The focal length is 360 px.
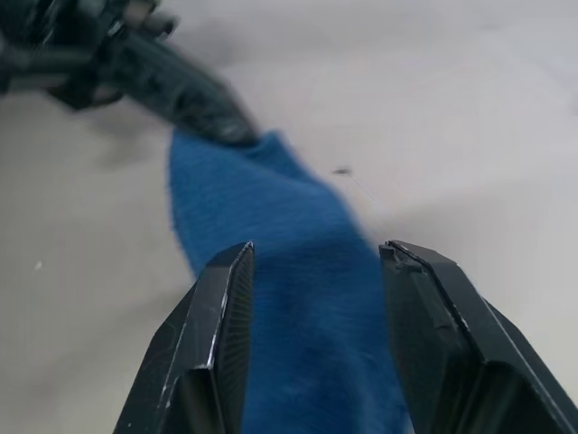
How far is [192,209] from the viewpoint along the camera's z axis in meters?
0.16

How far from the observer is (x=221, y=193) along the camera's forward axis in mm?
158

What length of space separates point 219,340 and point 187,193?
0.361ft

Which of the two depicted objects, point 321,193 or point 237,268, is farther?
point 321,193

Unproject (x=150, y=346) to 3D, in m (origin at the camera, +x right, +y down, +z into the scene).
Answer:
(-0.024, 0.023, 0.063)

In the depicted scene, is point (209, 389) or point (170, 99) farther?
point (170, 99)

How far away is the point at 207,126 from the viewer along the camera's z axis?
6.46 inches

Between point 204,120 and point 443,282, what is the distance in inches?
5.06

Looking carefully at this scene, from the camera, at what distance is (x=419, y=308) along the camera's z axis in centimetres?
7.1

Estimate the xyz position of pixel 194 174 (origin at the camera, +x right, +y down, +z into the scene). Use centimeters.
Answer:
(-4.2, -2.0, 16.6)

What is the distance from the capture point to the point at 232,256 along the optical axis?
84 mm

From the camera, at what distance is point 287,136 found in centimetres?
19.9

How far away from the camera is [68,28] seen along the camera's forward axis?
0.468ft

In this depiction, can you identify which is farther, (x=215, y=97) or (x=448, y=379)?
(x=215, y=97)

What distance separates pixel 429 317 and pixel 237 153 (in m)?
0.12

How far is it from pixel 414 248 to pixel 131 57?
0.14 m

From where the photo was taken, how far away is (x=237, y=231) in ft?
0.49

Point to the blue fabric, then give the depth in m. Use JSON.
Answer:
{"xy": [281, 235], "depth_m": 0.143}
